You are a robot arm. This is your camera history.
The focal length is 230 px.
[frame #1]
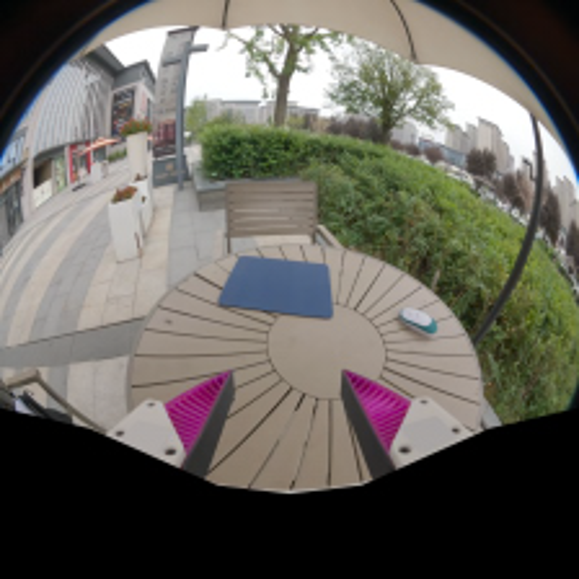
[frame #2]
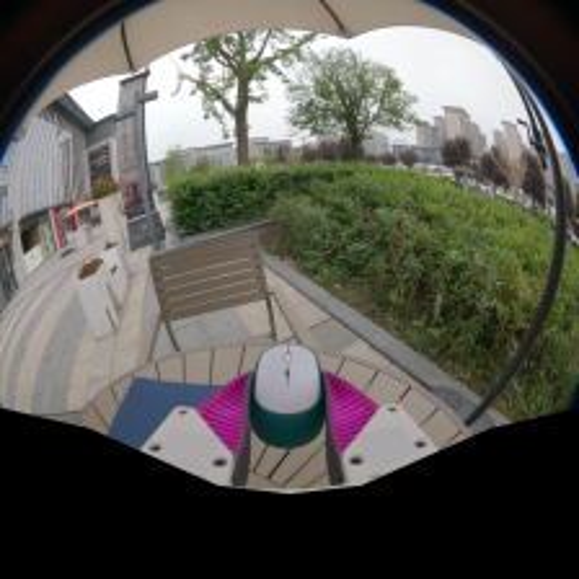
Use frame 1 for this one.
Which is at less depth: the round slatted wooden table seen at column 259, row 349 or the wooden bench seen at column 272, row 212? It looks like the round slatted wooden table is nearer.
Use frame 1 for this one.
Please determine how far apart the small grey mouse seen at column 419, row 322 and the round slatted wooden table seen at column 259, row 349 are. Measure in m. roughly 0.358 metres
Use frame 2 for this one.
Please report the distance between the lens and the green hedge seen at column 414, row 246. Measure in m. I'd estimate 1.439 metres.
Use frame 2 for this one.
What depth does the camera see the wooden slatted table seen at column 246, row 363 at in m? Roughly 0.425 metres from the viewpoint.
